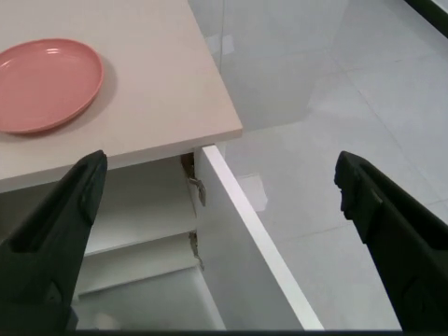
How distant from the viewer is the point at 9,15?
46.6 cm

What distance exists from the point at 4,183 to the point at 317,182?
1.060 metres

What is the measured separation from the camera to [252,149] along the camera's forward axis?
125.3 centimetres

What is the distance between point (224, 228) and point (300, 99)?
3.389ft

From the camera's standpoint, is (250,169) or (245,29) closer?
(245,29)

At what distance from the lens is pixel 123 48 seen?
0.427m

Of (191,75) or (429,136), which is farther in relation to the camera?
(429,136)

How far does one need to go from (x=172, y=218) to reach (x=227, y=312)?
0.253 metres

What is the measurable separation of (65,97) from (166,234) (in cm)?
38.4

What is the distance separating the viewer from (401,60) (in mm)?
1560

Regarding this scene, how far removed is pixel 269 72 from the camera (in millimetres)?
1138

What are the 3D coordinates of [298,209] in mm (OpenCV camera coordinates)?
(265, 151, 1130)

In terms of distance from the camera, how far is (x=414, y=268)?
8.4 cm

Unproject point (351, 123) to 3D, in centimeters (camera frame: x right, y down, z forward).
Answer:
(54.2, -19.5, 135.1)

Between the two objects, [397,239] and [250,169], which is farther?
[250,169]

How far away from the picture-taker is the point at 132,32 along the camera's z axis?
45.0 cm

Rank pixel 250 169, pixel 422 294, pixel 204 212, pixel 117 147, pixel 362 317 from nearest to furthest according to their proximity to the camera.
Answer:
1. pixel 422 294
2. pixel 117 147
3. pixel 204 212
4. pixel 362 317
5. pixel 250 169

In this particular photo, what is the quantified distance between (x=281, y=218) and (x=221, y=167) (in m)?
0.808

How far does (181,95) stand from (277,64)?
83.3cm

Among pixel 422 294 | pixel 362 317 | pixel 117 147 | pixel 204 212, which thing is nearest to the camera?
pixel 422 294

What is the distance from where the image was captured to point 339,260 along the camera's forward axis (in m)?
1.042

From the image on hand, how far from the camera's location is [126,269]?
87.1cm

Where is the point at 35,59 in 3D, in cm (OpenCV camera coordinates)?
(-26.1, -15.0, 39.9)
